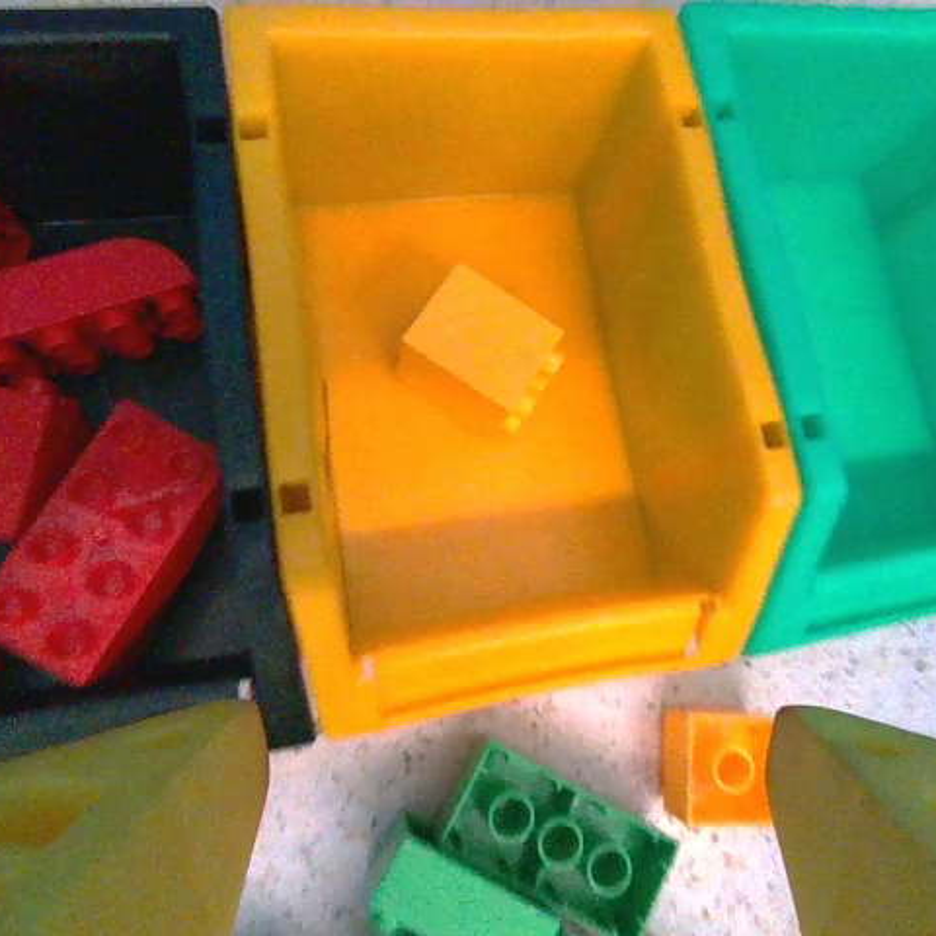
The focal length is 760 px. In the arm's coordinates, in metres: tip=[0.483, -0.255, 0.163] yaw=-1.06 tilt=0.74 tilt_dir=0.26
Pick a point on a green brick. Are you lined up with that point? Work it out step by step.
Green brick: pixel (545, 849)
Going straight down, the gripper lands at: (426, 695)
Offset right in the picture ≈ 0.037 m
Offset up in the picture ≈ -0.042 m
Picture right, in the arm's axes = (cos(yaw), sin(yaw)) = (cos(-1.06), sin(-1.06)) = (0.489, -0.872)
Picture up, in the arm's axes = (-sin(yaw), cos(yaw)) = (0.872, 0.489)
Move = offset right × picture right + offset up × picture up = 0.037 × (0.489, -0.872) + (-0.042) × (0.872, 0.489) = (-0.019, -0.053) m
Goal = tip + move = (0.483, -0.255) + (-0.019, -0.053) = (0.464, -0.308) m
Distance to move = √((-0.019)² + (-0.053)²) = 0.056 m
Lined up (within 0.02 m)? 0.056 ≥ 0.02, so no
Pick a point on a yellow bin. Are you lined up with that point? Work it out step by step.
Yellow bin: pixel (506, 644)
Going straight down, the gripper lands at: (426, 695)
Offset right in the picture ≈ 0.019 m
Offset up in the picture ≈ 0.013 m
Picture right, in the arm's axes = (cos(yaw), sin(yaw)) = (cos(-1.06), sin(-1.06)) = (0.489, -0.872)
Picture up, in the arm's axes = (-sin(yaw), cos(yaw)) = (0.872, 0.489)
Move = offset right × picture right + offset up × picture up = 0.019 × (0.489, -0.872) + 0.013 × (0.872, 0.489) = (0.021, -0.010) m
Goal = tip + move = (0.483, -0.255) + (0.021, -0.010) = (0.504, -0.265) m
Distance to move = √(0.021² + (-0.010)²) = 0.023 m
Lined up (within 0.02 m)? 0.023 ≥ 0.02, so no
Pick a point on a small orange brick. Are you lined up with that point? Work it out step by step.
Small orange brick: pixel (720, 761)
Going straight down, the gripper lands at: (426, 695)
Offset right in the picture ≈ 0.091 m
Offset up in the picture ≈ -0.020 m
Picture right, in the arm's axes = (cos(yaw), sin(yaw)) = (cos(-1.06), sin(-1.06)) = (0.489, -0.872)
Picture up, in the arm's axes = (-sin(yaw), cos(yaw)) = (0.872, 0.489)
Move = offset right × picture right + offset up × picture up = 0.091 × (0.489, -0.872) + (-0.020) × (0.872, 0.489) = (0.027, -0.089) m
Goal = tip + move = (0.483, -0.255) + (0.027, -0.089) = (0.510, -0.344) m
Distance to move = √(0.027² + (-0.089)²) = 0.093 m
Lined up (within 0.02 m)? 0.093 ≥ 0.02, so no
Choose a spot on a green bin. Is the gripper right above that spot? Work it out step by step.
Green bin: pixel (896, 293)
Going straight down, the gripper lands at: (426, 695)
Offset right in the picture ≈ 0.178 m
Offset up in the picture ≈ 0.146 m
Picture right, in the arm's axes = (cos(yaw), sin(yaw)) = (cos(-1.06), sin(-1.06)) = (0.489, -0.872)
Picture up, in the arm's axes = (-sin(yaw), cos(yaw)) = (0.872, 0.489)
Move = offset right × picture right + offset up × picture up = 0.178 × (0.489, -0.872) + 0.146 × (0.872, 0.489) = (0.214, -0.084) m
Goal = tip + move = (0.483, -0.255) + (0.214, -0.084) = (0.697, -0.339) m
Distance to move = √(0.214² + (-0.084)²) = 0.230 m
Lined up (within 0.02 m)? 0.230 ≥ 0.02, so no
